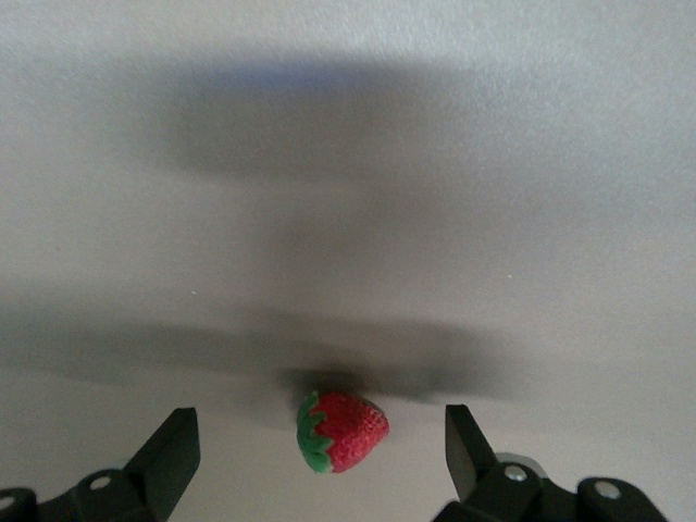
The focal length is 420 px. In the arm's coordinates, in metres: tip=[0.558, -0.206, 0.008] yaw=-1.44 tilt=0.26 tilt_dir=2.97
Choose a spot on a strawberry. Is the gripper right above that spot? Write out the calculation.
Strawberry: pixel (342, 426)
Going straight down, the gripper lands at: (323, 415)
Error right in the image ≈ 0.008 m
Error up in the image ≈ 0.000 m
Image right, in the arm's axes = (cos(yaw), sin(yaw)) = (cos(-1.44), sin(-1.44)) = (0.130, -0.991)
Image up, in the arm's axes = (-sin(yaw), cos(yaw)) = (0.991, 0.130)
Move = error right · image right + error up · image up = 0.008 · (0.130, -0.991) + 0.000 · (0.991, 0.130) = (0.001, -0.008) m
Target = tip + move = (0.558, -0.206) + (0.001, -0.008) = (0.559, -0.214) m
Distance to move = √(0.001² + (-0.008)²) = 0.008 m
Lined up (within 0.02 m)? 0.008 < 0.02, so yes
